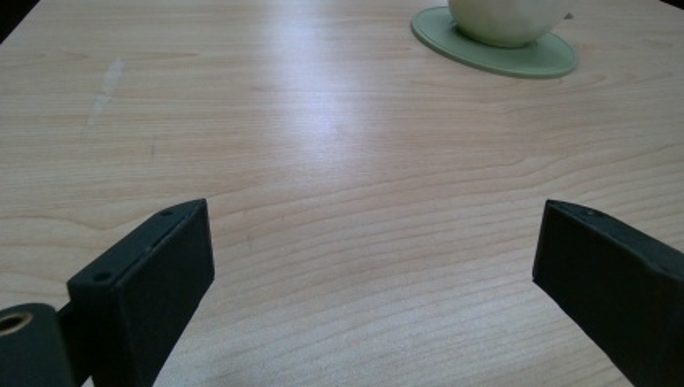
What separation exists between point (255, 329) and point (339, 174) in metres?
0.088

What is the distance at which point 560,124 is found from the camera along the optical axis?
0.243m

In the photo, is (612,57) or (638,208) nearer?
(638,208)

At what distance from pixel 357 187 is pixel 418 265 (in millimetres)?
51

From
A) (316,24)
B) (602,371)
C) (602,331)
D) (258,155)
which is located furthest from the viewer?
(316,24)

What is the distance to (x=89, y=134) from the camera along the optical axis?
0.184m

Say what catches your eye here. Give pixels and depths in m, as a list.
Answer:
- coaster (499, 54): 0.307 m

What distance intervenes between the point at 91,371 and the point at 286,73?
0.736 ft

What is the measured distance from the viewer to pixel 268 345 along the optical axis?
11.9 cm

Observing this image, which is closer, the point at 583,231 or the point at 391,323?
the point at 583,231

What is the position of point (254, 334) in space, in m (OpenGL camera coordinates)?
(-0.031, -0.049, -0.121)

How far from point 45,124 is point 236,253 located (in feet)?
0.449

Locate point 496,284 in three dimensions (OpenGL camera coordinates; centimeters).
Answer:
(6.4, -3.8, -14.6)

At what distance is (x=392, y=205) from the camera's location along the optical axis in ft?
0.564

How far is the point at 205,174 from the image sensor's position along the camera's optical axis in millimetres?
173

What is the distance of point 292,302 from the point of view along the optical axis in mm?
131

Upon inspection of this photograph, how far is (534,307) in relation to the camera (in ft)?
0.461

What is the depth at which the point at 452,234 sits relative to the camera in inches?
6.41
